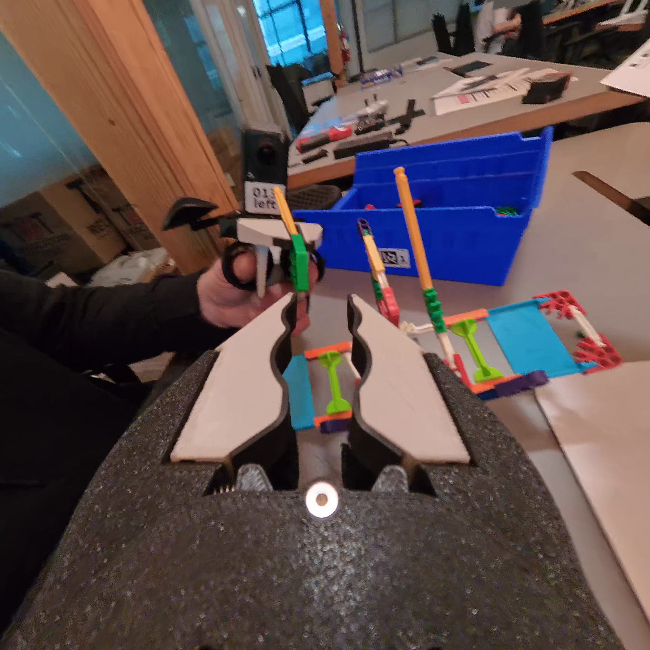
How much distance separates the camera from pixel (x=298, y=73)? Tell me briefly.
The estimated depth of pixel (x=298, y=73) from the camera is 463.4 centimetres.
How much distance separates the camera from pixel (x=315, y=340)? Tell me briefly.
The estimated depth of pixel (x=315, y=340) from the camera is 34.1 centimetres.
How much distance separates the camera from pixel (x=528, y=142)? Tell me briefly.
The estimated depth of pixel (x=528, y=142) from the camera is 36.3 centimetres.
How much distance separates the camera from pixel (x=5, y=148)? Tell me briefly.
The estimated depth of pixel (x=5, y=148) from the camera is 150.1 centimetres.
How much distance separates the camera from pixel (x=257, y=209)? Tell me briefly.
The estimated depth of pixel (x=257, y=209) from the camera is 28.9 centimetres.
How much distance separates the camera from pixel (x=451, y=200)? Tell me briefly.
The estimated depth of pixel (x=451, y=200) from the camera is 45.5 centimetres.
